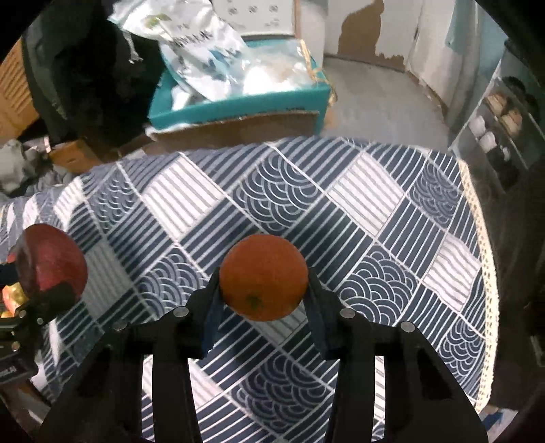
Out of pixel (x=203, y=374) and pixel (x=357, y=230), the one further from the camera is pixel (x=357, y=230).
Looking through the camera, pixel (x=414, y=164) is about 8 in away.
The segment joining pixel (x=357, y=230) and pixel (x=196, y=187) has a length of 7 in.
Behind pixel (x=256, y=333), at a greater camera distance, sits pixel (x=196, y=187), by 2 in.
